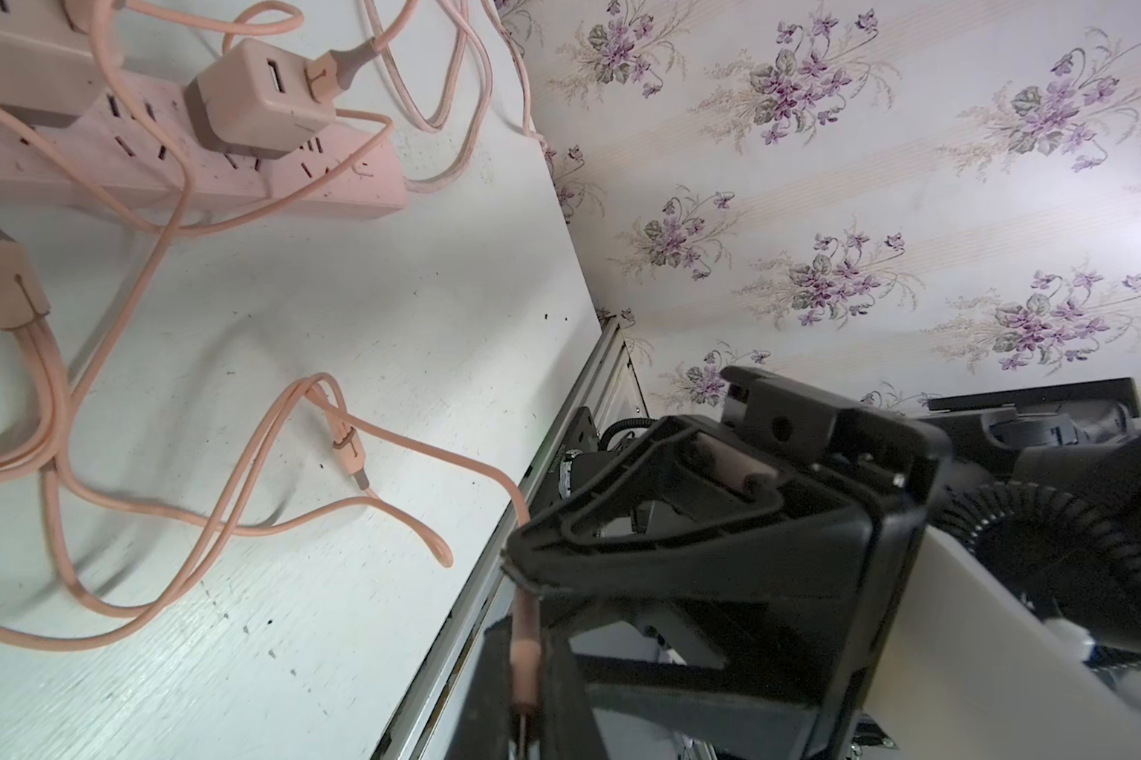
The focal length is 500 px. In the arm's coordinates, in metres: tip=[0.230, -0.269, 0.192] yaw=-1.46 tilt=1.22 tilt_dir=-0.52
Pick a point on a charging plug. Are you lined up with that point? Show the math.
Charging plug: pixel (524, 666)
Spot straight below the gripper: (107, 628)
Error right in the picture ≈ -0.011 m, ignoring height (the point only appears right of the landing spot because of the viewpoint)
Error up in the picture ≈ 0.000 m
Picture right, in the arm's axes = (cos(yaw), sin(yaw)) = (cos(-1.46), sin(-1.46)) = (0.111, -0.994)
Picture up, in the arm's axes = (-sin(yaw), cos(yaw)) = (0.994, 0.111)
Move = error right · picture right + error up · picture up = -0.011 · (0.111, -0.994) + 0.000 · (0.994, 0.111) = (-0.001, 0.011) m
New position = tip + move = (0.230, -0.269) + (-0.001, 0.011) = (0.229, -0.258) m
Distance to move = √((-0.001)² + 0.011²) = 0.011 m
Lined up (within 0.02 m)? 0.011 < 0.02, so yes
